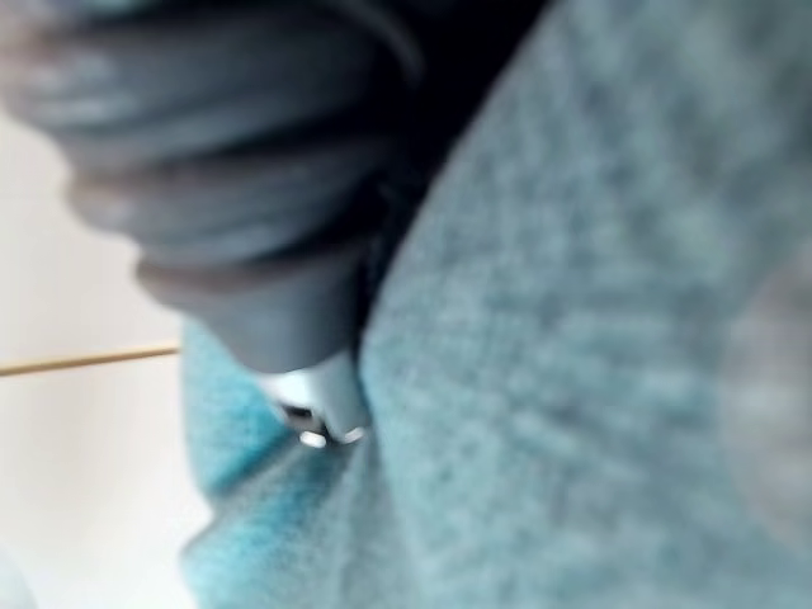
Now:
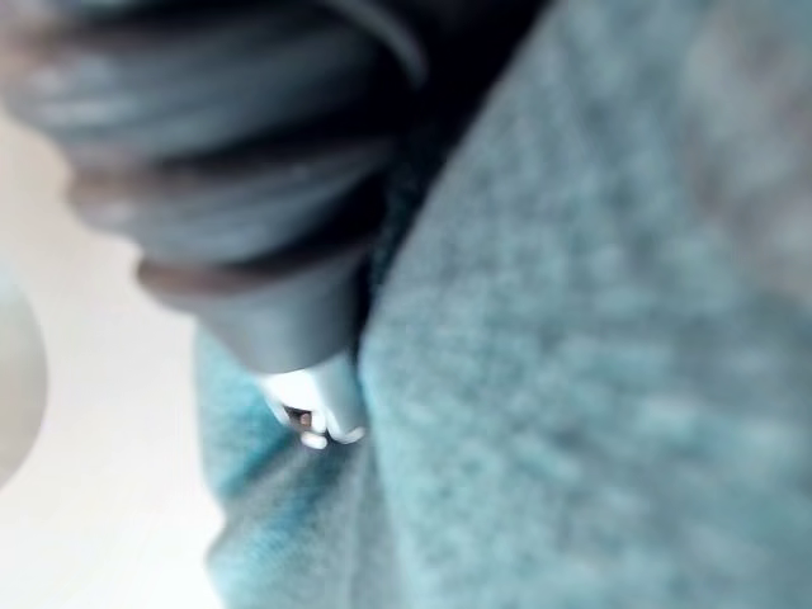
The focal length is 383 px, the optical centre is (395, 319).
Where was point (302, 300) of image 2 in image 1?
moved
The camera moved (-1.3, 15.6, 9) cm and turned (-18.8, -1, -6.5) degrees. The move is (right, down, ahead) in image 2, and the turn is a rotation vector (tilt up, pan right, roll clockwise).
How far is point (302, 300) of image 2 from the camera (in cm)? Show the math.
Same point in image 1: it moved, so can't triangulate
Depth by eye ~ 5.6 cm
